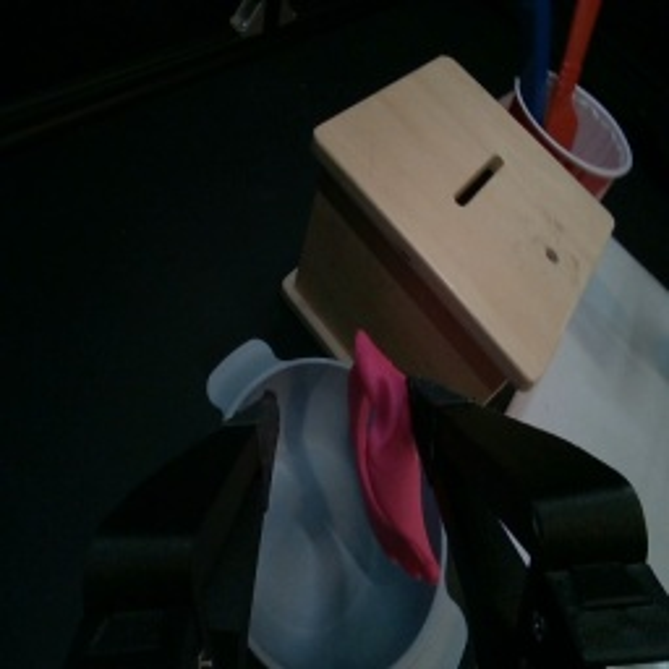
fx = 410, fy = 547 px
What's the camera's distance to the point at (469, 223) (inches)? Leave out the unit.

9

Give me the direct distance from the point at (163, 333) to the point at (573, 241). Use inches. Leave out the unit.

10

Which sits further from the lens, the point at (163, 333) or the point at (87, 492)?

point at (163, 333)

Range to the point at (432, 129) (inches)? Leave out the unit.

10

